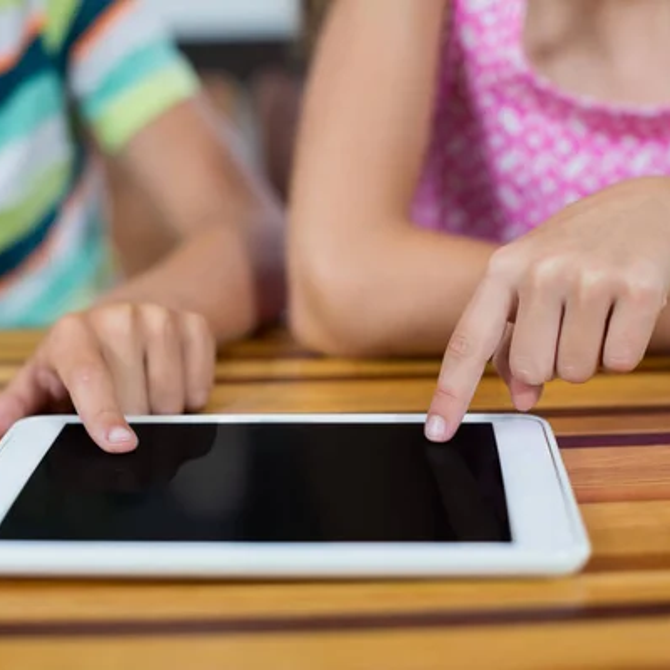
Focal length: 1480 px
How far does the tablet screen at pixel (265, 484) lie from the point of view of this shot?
About 0.494 metres from the camera.
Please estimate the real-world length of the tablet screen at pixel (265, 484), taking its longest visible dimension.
It comes to about 0.160 metres.
